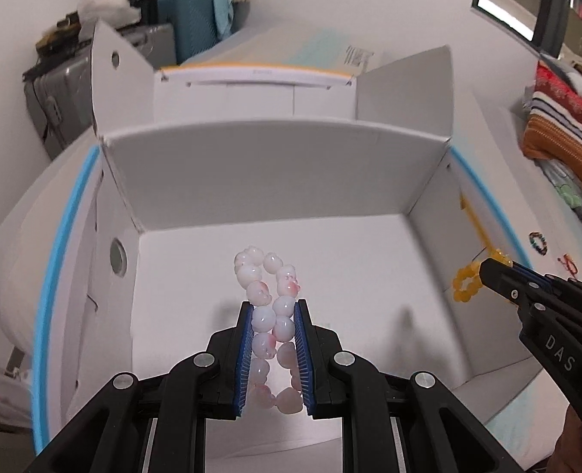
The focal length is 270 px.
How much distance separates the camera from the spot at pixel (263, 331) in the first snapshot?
112 mm, roughly.

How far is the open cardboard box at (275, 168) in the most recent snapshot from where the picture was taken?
227 mm.

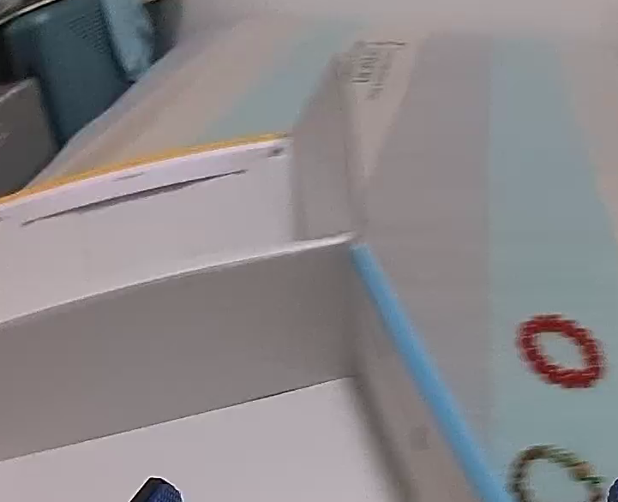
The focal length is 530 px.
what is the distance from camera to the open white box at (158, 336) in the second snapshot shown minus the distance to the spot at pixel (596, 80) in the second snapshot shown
Something like -594 mm.

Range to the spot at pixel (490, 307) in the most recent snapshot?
430 mm.

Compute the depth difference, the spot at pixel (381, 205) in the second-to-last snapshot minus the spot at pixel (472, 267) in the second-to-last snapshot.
It's 120 mm farther away.

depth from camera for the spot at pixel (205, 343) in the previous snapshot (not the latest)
The camera is 198 mm from the spot at pixel (205, 343) in the previous snapshot (not the latest).

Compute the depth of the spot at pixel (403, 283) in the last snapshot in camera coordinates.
It's about 468 mm away.

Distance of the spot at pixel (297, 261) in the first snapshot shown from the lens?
Roughly 259 mm.

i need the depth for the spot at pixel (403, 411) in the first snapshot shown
Its depth is about 63 mm.

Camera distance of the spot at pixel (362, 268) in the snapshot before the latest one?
Maybe 266 mm.

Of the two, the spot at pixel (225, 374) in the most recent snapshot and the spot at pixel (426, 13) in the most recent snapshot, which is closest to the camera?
The nearer one is the spot at pixel (225, 374) in the most recent snapshot.

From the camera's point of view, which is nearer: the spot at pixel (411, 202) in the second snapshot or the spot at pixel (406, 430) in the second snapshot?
The spot at pixel (406, 430) in the second snapshot, I think.

